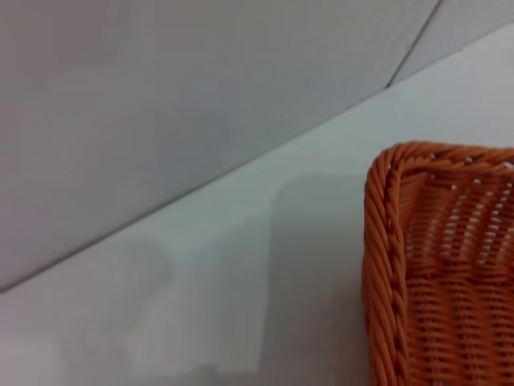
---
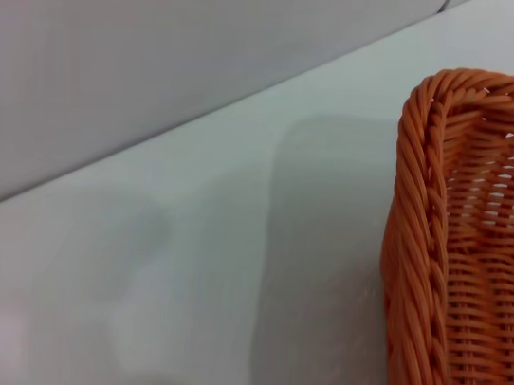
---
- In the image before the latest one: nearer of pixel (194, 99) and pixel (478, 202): Pixel (194, 99)
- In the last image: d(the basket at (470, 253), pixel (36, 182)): 0.211 m
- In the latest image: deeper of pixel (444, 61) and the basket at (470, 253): Pixel (444, 61)
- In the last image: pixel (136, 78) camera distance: 0.237 m
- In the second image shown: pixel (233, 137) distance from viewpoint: 0.296 m
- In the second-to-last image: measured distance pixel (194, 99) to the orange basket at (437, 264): 0.185 m
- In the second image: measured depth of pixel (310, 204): 0.288 m
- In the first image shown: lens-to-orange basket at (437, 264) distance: 0.308 m
